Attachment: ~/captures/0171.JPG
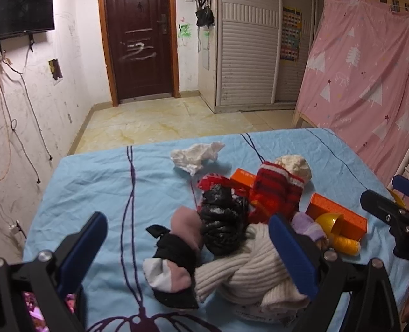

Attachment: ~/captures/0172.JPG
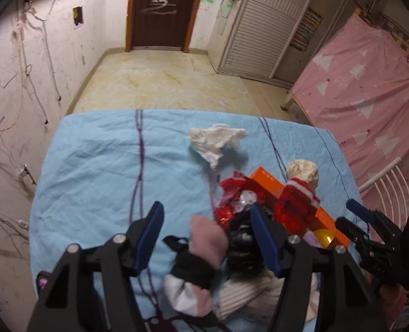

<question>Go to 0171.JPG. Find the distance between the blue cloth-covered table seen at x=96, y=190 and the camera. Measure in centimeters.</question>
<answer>The depth is 24 cm.</answer>
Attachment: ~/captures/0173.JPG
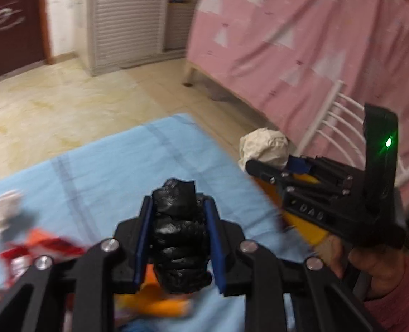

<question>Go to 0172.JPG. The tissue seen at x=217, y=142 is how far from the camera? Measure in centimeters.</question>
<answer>20 cm from the camera.</answer>
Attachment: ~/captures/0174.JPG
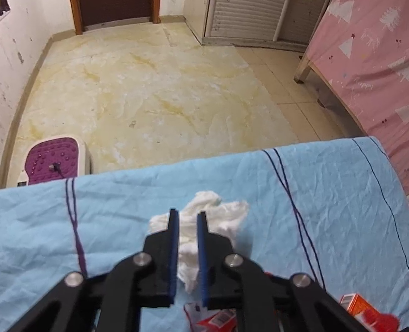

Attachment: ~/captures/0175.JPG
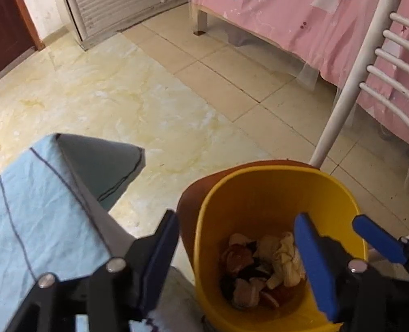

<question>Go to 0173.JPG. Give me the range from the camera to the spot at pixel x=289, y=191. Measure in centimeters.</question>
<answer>Its depth is about 17 cm.</answer>
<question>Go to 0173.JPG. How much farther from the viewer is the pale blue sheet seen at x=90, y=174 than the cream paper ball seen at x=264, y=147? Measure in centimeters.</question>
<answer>Around 6 cm deeper.</answer>
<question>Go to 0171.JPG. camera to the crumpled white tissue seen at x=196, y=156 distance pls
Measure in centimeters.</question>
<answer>It's about 27 cm away.</answer>
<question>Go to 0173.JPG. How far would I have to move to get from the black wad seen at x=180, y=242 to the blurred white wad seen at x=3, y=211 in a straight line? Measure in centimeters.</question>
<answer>Around 24 cm, point to point.</answer>
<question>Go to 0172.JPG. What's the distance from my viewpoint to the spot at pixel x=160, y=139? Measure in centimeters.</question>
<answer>The spot at pixel x=160, y=139 sits about 21 cm away.</answer>
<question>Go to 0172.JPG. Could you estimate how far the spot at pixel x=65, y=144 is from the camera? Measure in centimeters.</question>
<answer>Estimated at 17 cm.</answer>
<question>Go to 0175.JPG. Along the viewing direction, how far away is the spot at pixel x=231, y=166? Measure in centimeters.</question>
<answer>Around 107 cm.</answer>
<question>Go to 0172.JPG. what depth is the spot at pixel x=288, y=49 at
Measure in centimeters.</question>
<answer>I'd say 159 cm.</answer>
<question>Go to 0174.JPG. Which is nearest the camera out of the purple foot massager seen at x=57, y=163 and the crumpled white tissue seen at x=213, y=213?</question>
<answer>It looks like the crumpled white tissue is nearer.</answer>
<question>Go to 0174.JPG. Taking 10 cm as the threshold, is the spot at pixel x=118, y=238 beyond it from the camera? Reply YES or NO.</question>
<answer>YES</answer>
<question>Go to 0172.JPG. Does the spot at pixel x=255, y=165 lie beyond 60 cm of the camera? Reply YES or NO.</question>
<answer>NO</answer>
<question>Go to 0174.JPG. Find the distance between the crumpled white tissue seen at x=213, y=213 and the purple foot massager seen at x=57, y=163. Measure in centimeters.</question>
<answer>It's about 97 cm.</answer>
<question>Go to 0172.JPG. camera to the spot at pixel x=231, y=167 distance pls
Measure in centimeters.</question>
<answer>About 22 cm.</answer>
